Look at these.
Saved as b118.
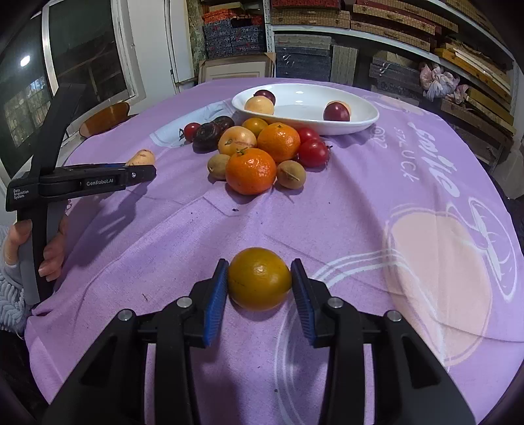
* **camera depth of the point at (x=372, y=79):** 93 cm
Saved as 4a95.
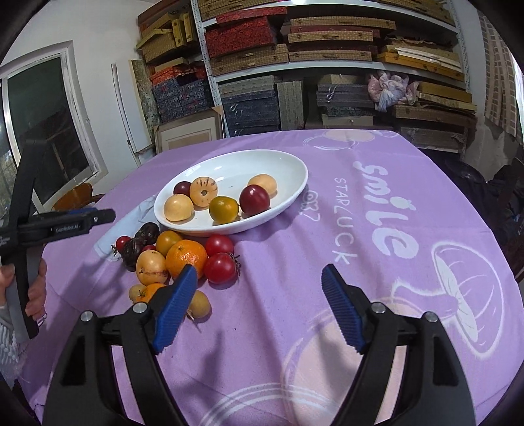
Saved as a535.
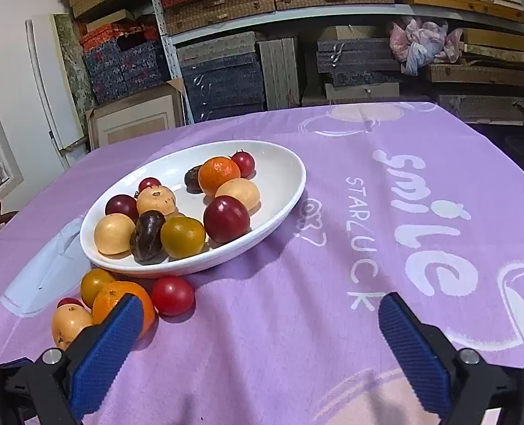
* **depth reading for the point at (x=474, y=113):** 100 cm
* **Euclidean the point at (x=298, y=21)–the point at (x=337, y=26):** 21 cm
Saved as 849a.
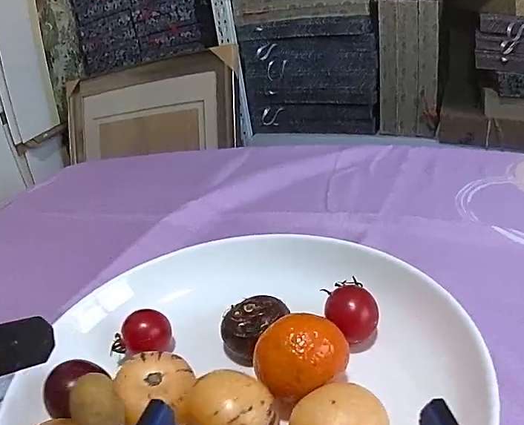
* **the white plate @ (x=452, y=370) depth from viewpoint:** 20 cm
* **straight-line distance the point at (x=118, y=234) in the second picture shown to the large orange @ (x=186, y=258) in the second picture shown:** 21 cm
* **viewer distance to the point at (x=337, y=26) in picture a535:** 106 cm
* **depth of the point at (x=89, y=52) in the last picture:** 155 cm
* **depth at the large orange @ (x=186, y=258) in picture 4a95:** 19 cm
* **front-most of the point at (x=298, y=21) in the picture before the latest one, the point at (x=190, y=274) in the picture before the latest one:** the point at (x=190, y=274) in the picture before the latest one
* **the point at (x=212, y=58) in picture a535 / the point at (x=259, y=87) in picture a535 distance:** 28 cm
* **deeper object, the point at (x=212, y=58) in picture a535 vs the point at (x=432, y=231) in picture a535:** the point at (x=212, y=58) in picture a535
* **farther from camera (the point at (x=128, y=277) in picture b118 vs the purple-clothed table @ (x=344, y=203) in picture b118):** the purple-clothed table @ (x=344, y=203) in picture b118
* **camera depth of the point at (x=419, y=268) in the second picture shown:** 16 cm
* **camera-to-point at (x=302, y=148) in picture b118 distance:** 21 cm
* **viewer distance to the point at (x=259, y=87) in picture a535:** 130 cm
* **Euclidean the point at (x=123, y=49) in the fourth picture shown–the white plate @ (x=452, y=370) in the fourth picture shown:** 158 cm
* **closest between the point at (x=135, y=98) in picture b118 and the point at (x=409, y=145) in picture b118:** the point at (x=409, y=145) in picture b118
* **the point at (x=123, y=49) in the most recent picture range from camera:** 150 cm
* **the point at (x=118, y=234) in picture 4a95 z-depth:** 30 cm
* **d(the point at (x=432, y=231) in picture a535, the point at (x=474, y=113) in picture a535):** 123 cm
